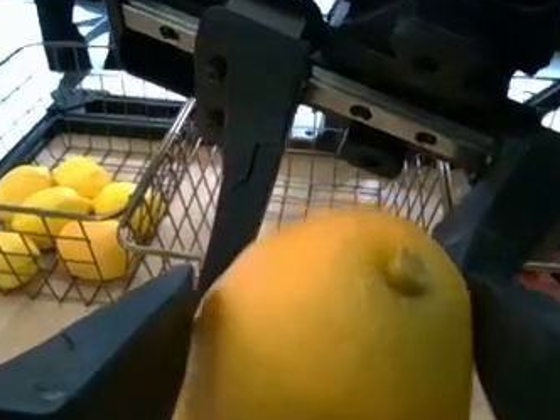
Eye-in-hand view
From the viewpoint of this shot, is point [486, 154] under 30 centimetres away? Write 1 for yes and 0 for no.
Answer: 1
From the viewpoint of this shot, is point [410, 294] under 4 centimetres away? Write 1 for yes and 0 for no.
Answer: 0
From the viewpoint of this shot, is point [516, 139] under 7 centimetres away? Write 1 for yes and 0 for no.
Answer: 0
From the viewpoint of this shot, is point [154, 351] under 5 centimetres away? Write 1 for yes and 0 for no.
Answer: 0
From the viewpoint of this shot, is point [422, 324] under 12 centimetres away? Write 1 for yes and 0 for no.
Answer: 1
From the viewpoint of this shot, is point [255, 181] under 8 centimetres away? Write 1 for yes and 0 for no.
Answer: 0
